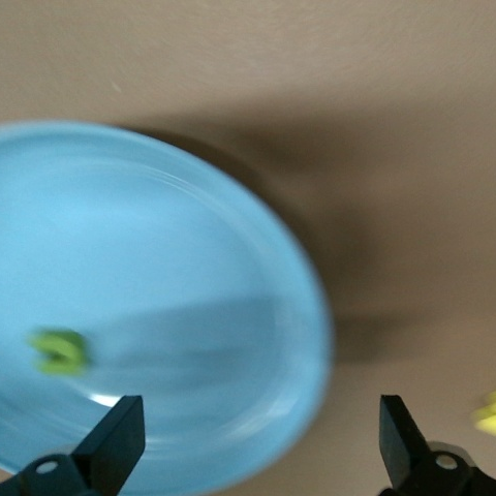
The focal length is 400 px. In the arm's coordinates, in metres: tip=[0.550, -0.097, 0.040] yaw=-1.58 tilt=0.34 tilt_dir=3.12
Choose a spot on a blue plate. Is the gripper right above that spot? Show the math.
Blue plate: pixel (97, 231)
Where the gripper would land: (267, 346)
Offset right in the image ≈ -0.074 m
Offset up in the image ≈ 0.060 m
Image right, in the arm's axes = (cos(yaw), sin(yaw)) = (cos(-1.58), sin(-1.58)) = (-0.009, -1.000)
Image up, in the arm's axes = (-sin(yaw), cos(yaw)) = (1.000, -0.009)
Move = offset right · image right + offset up · image up = -0.074 · (-0.009, -1.000) + 0.060 · (1.000, -0.009) = (0.061, 0.073) m
Goal = tip + move = (0.550, -0.097) + (0.061, 0.073) = (0.611, -0.024) m
Length of the move = √(0.061² + 0.073²) = 0.095 m
Lined up (within 0.02 m)? 0.095 ≥ 0.02, so no
